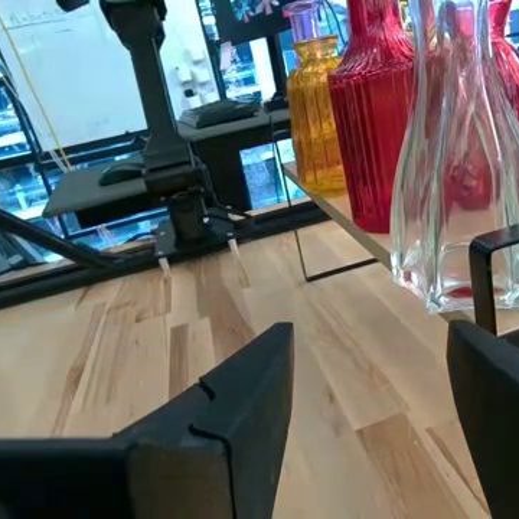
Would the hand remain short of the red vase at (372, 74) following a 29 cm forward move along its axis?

No

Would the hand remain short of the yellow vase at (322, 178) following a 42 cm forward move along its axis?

No

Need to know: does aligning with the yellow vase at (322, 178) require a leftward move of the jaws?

Yes

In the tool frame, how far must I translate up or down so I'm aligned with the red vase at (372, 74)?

6.1 cm up

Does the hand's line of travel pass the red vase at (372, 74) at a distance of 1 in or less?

No

